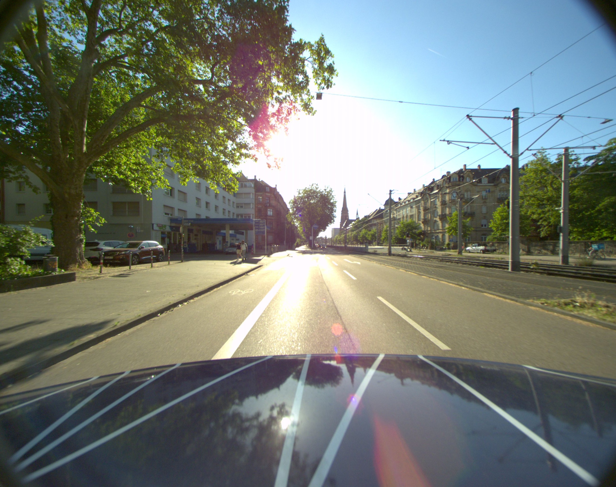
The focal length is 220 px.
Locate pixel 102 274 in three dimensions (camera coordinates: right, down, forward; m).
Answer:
(-9.57, 1.34, 10.02)

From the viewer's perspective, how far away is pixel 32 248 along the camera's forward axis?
705 centimetres

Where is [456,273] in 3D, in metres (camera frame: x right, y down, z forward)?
(7.00, 1.28, 10.26)

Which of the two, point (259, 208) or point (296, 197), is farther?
point (296, 197)

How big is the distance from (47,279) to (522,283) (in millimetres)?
16139

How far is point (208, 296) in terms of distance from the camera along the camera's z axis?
7.33 m

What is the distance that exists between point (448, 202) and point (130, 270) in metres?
64.9

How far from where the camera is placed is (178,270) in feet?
40.5

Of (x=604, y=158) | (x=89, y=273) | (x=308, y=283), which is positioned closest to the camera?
(x=308, y=283)

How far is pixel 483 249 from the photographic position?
32.5 meters

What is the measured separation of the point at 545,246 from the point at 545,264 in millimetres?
18623

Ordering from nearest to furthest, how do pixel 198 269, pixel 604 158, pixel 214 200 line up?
pixel 198 269, pixel 604 158, pixel 214 200

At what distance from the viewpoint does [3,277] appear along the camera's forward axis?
6.52 meters

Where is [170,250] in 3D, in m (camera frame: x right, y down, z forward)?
(-18.75, 0.59, 29.32)

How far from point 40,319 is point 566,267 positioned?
894 inches

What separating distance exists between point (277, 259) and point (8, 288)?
1691 centimetres

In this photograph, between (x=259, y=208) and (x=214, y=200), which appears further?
(x=259, y=208)

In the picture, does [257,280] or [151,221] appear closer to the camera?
[257,280]

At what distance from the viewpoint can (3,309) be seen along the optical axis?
513 cm

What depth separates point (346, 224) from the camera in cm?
5473

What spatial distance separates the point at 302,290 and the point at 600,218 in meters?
33.0

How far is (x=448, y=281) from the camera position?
809 cm

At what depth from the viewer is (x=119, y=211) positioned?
86.8 ft
